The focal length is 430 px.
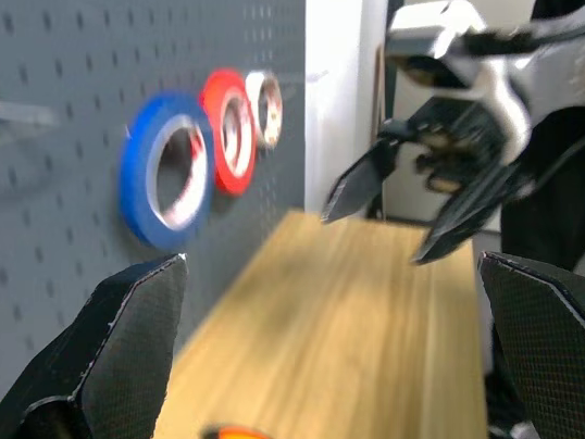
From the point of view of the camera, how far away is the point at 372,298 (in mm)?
493

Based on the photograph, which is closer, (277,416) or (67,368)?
(67,368)

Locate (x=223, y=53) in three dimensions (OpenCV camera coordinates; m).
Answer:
(-0.070, -0.168, 0.437)

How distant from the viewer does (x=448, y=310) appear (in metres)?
0.479

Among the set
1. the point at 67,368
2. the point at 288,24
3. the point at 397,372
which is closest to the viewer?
the point at 67,368

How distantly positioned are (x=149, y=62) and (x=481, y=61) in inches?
9.24

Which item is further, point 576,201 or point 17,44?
point 576,201

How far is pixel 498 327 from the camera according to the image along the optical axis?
0.097 m

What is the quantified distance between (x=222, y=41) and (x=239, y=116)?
0.075 meters

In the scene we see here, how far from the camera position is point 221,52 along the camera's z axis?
43.2 centimetres

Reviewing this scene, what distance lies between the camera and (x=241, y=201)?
527 millimetres

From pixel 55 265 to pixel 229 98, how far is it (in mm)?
228

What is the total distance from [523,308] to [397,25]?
205 mm

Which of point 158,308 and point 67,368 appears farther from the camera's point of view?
point 158,308

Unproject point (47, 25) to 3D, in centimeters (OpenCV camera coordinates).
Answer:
(-13.8, -10.9, 24.1)

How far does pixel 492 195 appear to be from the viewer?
9.98 inches

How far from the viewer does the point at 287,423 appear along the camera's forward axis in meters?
0.349

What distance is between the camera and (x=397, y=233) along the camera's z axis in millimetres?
631

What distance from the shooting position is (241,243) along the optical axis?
1.754 ft

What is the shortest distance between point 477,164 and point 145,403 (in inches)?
9.67

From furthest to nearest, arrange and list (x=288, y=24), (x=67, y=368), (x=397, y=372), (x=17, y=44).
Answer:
(x=288, y=24) → (x=397, y=372) → (x=17, y=44) → (x=67, y=368)

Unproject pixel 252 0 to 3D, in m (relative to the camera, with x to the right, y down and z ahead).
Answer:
(-0.044, -0.246, 0.483)

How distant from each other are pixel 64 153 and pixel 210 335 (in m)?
0.239
